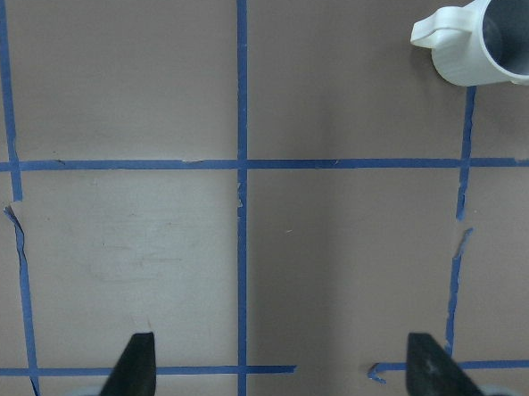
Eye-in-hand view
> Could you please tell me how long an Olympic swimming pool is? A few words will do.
50 metres long.
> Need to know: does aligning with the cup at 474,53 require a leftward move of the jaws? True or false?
false
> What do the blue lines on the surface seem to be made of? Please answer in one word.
Tape
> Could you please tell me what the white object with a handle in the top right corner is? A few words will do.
A white mug.
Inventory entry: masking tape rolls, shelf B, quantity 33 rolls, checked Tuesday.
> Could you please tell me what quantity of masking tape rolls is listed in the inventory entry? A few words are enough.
33 rolls.
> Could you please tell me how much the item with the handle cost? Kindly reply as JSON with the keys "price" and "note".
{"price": null, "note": "Sorry, the price can't be told from the photo."}
